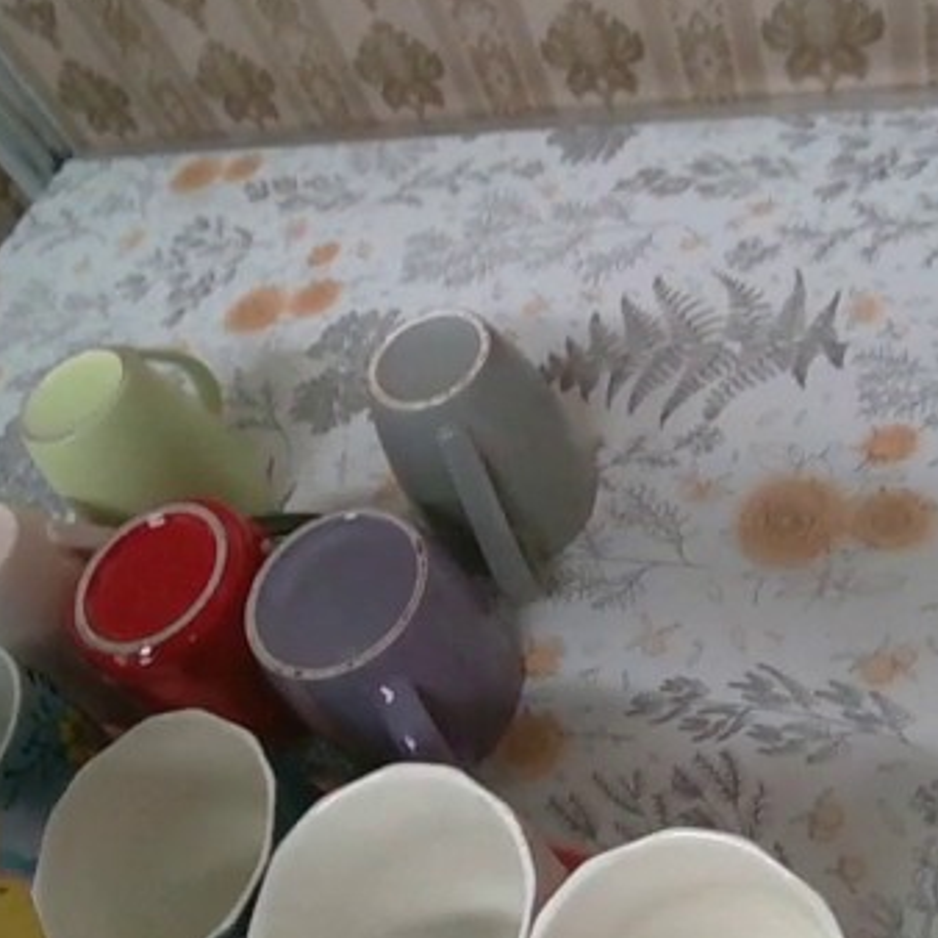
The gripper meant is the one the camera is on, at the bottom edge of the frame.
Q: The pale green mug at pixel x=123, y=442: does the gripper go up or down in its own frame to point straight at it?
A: down
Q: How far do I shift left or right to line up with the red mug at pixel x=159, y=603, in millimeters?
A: 160 mm left
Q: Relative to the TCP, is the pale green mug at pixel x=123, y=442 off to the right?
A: no
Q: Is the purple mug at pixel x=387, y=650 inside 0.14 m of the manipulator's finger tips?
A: no
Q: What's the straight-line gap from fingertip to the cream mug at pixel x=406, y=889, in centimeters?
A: around 26.5 cm
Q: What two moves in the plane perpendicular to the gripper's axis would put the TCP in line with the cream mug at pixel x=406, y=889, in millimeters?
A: 51 mm left, 179 mm down
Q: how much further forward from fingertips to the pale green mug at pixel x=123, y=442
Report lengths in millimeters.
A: around 377 mm
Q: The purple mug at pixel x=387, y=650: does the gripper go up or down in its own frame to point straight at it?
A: down
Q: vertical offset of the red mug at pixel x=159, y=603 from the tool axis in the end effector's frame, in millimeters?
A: 139 mm down
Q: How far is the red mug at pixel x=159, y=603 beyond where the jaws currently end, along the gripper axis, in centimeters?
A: around 29.9 cm
